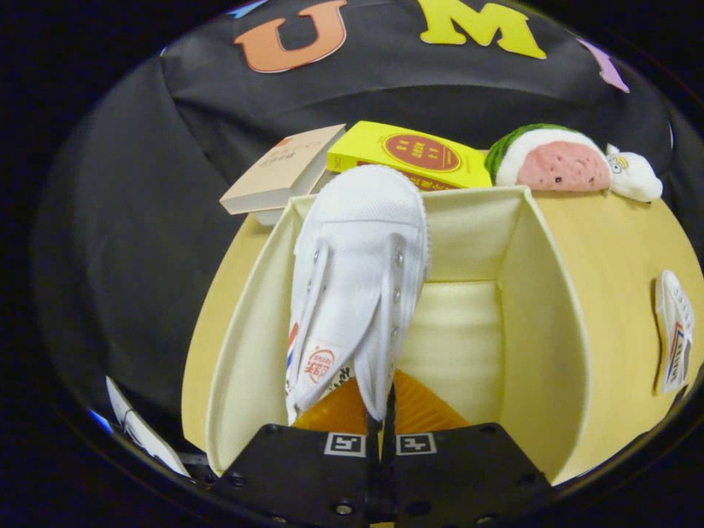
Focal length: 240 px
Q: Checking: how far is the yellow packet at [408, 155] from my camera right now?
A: About 317 mm
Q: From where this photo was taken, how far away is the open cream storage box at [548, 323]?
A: About 98 mm
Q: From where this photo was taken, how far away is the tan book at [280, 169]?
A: About 338 mm
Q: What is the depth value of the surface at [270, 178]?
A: About 325 mm
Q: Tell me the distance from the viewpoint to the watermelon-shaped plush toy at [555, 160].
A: About 236 mm
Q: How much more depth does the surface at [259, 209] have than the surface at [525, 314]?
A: About 189 mm
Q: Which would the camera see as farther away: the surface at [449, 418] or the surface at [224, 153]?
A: The surface at [224, 153]
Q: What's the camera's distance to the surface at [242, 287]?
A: About 346 mm
